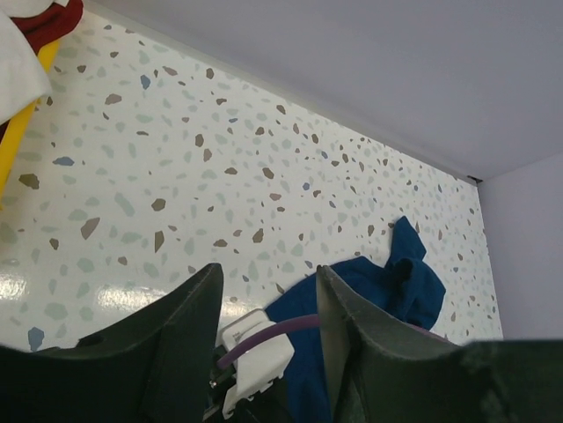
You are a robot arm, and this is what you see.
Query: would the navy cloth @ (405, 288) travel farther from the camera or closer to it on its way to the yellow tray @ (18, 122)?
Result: closer
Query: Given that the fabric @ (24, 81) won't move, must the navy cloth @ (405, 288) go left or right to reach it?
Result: left
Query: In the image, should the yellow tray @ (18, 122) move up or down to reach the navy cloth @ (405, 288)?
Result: down
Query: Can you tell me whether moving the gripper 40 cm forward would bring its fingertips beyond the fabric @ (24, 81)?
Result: yes
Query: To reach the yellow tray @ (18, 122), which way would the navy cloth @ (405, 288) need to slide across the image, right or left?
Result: left
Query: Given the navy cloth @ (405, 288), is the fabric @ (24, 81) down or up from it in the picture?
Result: up
